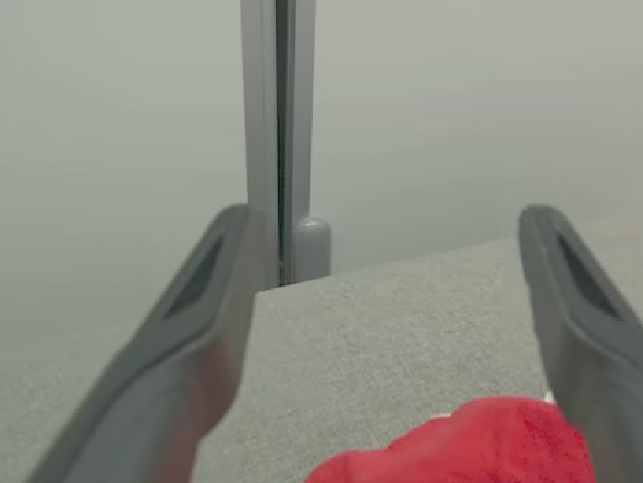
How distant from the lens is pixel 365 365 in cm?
33.0

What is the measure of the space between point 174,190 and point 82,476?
0.575 metres

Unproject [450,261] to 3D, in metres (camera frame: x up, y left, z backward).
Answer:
(-0.013, -0.084, -0.426)

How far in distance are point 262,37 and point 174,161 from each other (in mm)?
134

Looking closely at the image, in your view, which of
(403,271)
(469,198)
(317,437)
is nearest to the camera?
(317,437)

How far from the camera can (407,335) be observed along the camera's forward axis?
1.154 ft

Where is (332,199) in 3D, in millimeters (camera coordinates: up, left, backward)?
(43, -14, -693)

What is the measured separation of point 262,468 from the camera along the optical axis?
10.96 inches

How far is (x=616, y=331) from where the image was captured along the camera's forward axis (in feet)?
0.251

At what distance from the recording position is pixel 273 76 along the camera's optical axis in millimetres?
607

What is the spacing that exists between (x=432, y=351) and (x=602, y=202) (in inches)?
22.58

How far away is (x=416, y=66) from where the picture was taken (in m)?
0.641

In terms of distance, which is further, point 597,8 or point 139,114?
point 597,8

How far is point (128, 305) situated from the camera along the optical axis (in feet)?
2.199

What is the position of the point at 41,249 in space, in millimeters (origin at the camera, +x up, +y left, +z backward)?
(-5, 236, -616)

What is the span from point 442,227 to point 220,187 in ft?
0.855

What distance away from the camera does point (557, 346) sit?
0.082 m

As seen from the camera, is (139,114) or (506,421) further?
(139,114)

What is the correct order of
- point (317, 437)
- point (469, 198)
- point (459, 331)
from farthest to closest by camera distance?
point (469, 198)
point (459, 331)
point (317, 437)

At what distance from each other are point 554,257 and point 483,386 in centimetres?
23.6

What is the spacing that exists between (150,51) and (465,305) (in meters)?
0.343

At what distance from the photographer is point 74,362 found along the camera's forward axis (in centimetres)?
35.0

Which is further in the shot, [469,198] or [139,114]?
[469,198]
